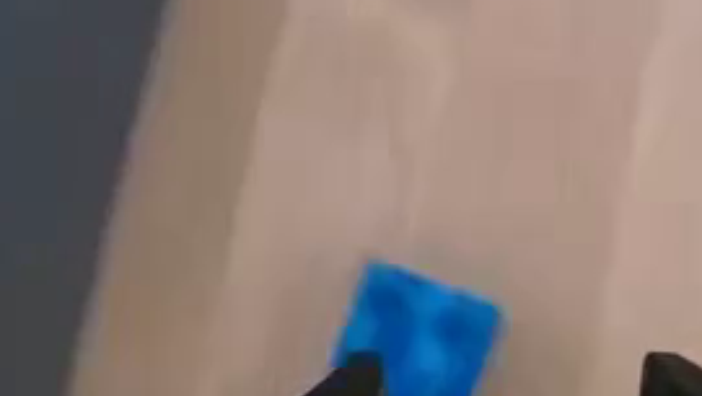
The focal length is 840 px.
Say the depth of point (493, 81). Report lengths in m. About 0.210 metres.
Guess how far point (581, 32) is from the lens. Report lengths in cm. About 20.8 centimetres.
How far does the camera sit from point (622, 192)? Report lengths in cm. About 19.7 centimetres.
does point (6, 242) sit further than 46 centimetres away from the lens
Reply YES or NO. NO.
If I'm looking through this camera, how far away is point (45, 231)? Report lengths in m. About 0.197 metres.
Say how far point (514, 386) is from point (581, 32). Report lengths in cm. About 8.9 centimetres.
